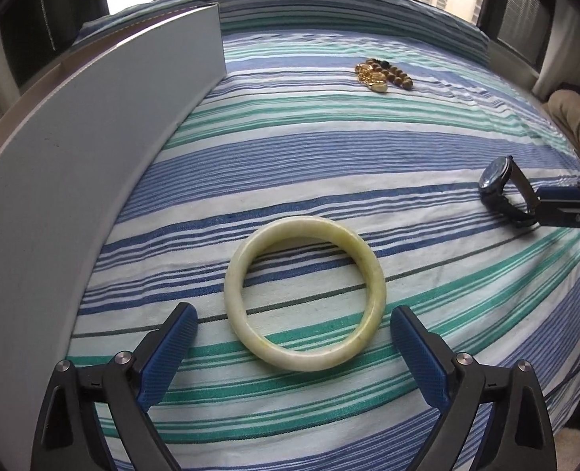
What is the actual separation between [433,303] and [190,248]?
0.141 m

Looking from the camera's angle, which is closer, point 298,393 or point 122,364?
point 122,364

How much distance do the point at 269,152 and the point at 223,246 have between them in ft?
0.265

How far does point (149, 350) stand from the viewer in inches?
2.88

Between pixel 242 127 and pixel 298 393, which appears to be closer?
pixel 298 393

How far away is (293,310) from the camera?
116 millimetres

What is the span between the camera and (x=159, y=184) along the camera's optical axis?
0.156 meters

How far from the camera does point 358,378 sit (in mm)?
98

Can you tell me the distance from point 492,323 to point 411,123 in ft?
0.632

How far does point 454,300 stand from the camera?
116 mm

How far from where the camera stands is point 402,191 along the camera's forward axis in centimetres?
15.6

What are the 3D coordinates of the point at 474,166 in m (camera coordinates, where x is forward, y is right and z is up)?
(0.177, 0.174, 0.066)

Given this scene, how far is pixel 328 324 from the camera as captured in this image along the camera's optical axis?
11.2 cm

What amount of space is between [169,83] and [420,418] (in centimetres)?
28.3

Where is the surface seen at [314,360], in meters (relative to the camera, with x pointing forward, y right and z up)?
(0.095, 0.010, -0.053)

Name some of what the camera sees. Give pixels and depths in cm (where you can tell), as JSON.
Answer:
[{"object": "pale green jade bangle", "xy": [305, 293]}, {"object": "grey-white box wall", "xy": [89, 166], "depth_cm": 10.5}, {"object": "beige cushion", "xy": [576, 123]}]

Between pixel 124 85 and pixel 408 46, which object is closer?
pixel 124 85

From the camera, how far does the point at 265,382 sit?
9.7 centimetres
